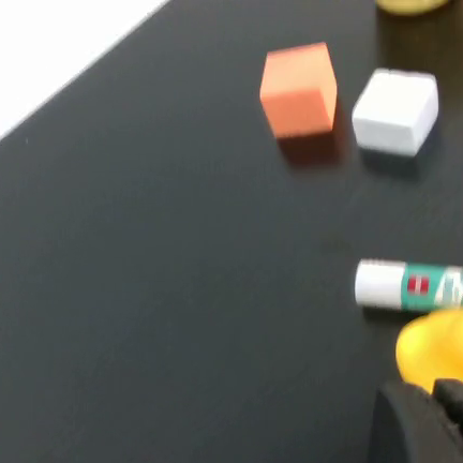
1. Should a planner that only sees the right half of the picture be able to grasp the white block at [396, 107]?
yes
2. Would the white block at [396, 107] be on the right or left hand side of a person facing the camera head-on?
left
